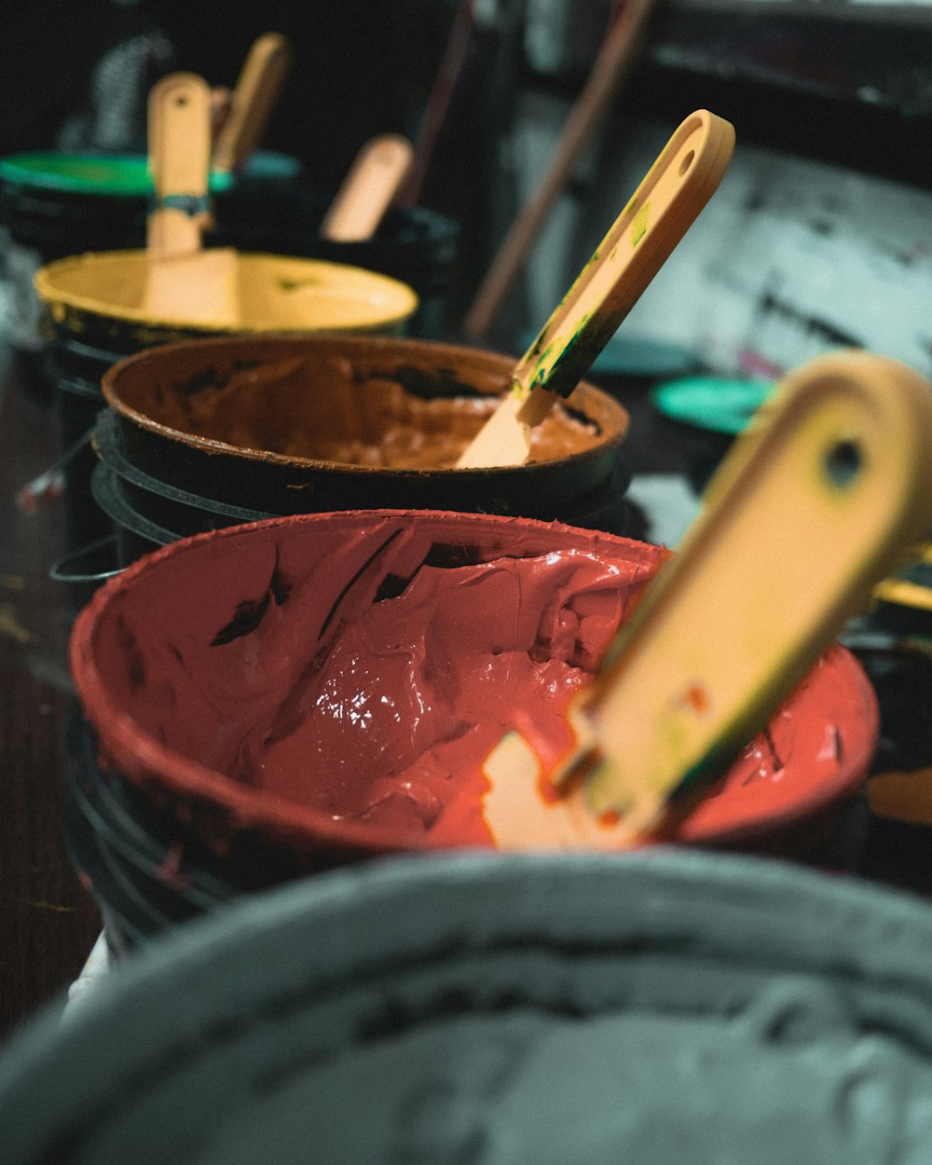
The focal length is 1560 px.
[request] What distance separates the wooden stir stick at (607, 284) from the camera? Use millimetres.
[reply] 496 mm
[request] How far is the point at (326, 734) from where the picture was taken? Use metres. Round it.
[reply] 0.50 m
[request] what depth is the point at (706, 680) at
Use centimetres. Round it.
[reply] 36 cm
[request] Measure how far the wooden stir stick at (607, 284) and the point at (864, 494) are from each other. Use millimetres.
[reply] 183 mm
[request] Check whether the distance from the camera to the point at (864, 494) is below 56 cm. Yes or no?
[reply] Yes
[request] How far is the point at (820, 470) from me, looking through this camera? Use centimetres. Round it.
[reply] 34 cm
